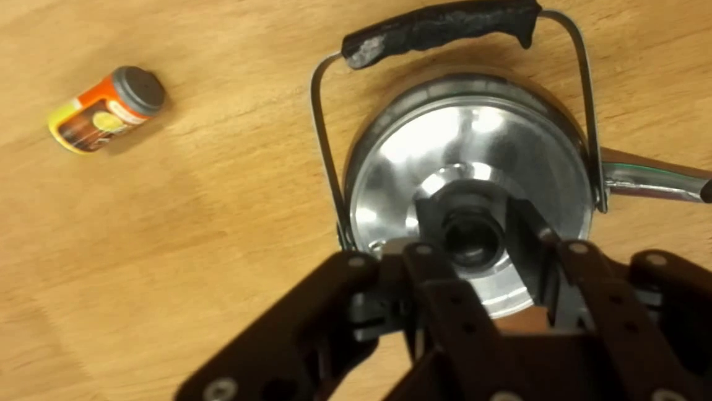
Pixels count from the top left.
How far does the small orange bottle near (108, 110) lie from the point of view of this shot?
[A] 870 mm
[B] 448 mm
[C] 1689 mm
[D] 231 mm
D
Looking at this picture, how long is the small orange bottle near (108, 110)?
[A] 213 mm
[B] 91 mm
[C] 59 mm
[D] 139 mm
C
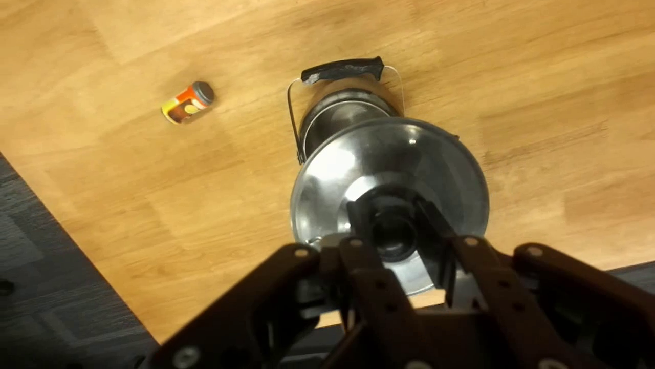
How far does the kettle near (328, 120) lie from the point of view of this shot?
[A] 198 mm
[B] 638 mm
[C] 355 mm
C
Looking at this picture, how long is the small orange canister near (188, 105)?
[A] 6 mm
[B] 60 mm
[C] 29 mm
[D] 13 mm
B
